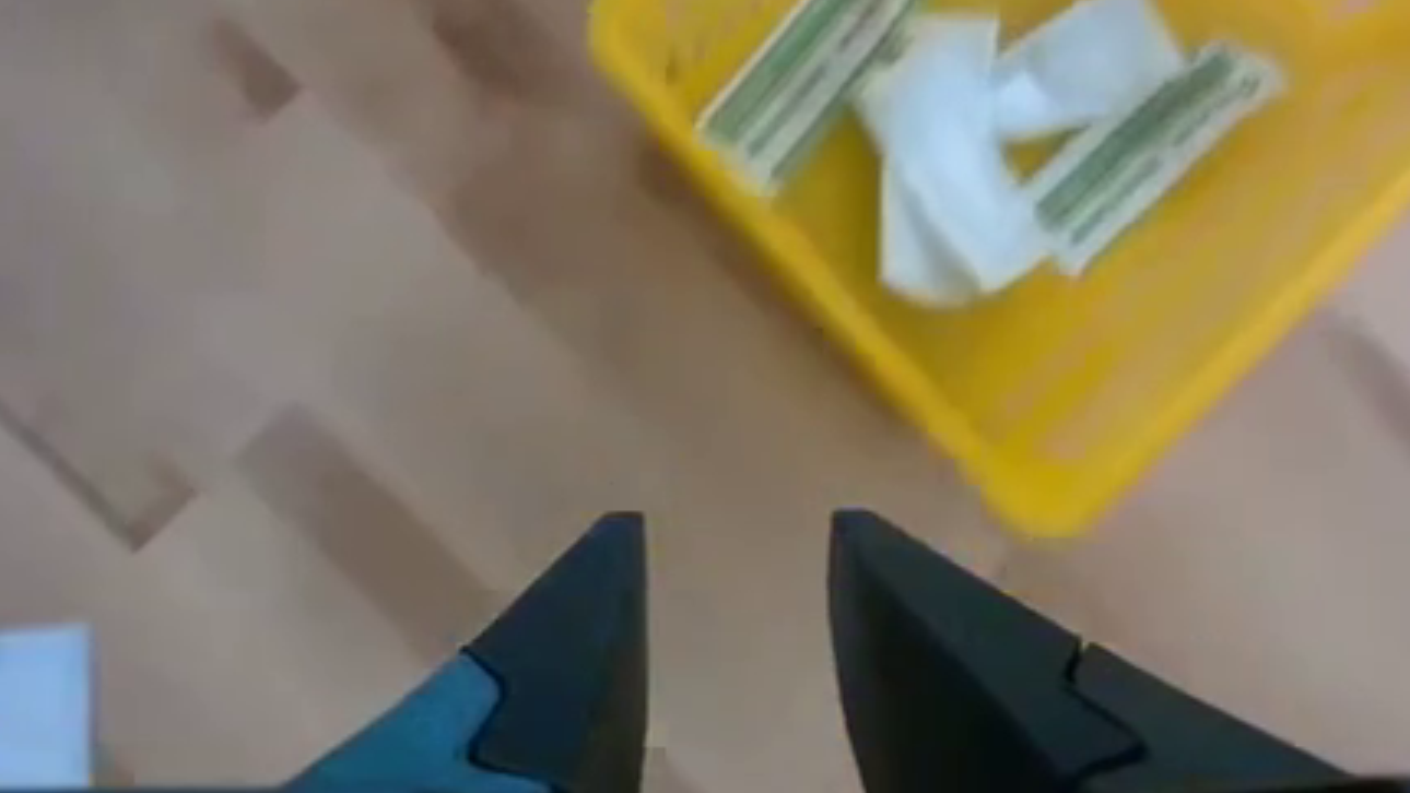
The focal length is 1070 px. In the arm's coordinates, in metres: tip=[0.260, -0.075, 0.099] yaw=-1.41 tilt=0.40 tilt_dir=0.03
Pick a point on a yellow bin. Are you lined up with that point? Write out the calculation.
Yellow bin: pixel (1323, 198)
Where the gripper would land: (680, 496)
Offset right in the picture ≈ 0.112 m
Offset up in the picture ≈ 0.056 m
Picture right, in the arm's axes = (cos(yaw), sin(yaw)) = (cos(-1.41), sin(-1.41)) = (0.160, -0.987)
Picture up, in the arm's axes = (-sin(yaw), cos(yaw)) = (0.987, 0.160)
Move = offset right × picture right + offset up × picture up = 0.112 × (0.160, -0.987) + 0.056 × (0.987, 0.160) = (0.073, -0.102) m
Goal = tip + move = (0.260, -0.075) + (0.073, -0.102) = (0.333, -0.177) m
Distance to move = √(0.073² + (-0.102)²) = 0.125 m
Lined up (within 0.02 m)? 0.125 ≥ 0.02, so no
